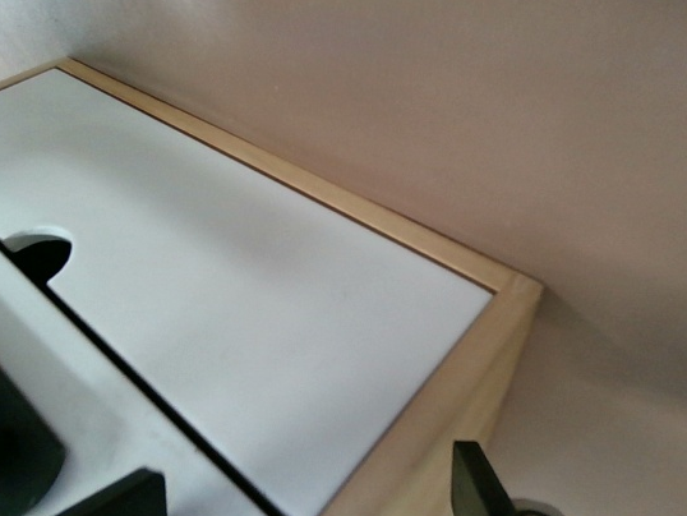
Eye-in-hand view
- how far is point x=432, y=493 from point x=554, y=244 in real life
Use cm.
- roughly 9.5 centimeters
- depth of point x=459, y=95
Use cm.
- 14.7 centimeters, roughly.
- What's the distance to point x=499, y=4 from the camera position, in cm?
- Somewhere near 12.4 centimeters.
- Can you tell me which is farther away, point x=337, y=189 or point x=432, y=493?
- I'd go with point x=337, y=189.
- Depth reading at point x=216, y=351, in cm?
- Around 16.4 centimeters.
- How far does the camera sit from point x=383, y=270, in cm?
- Roughly 18.5 centimeters.
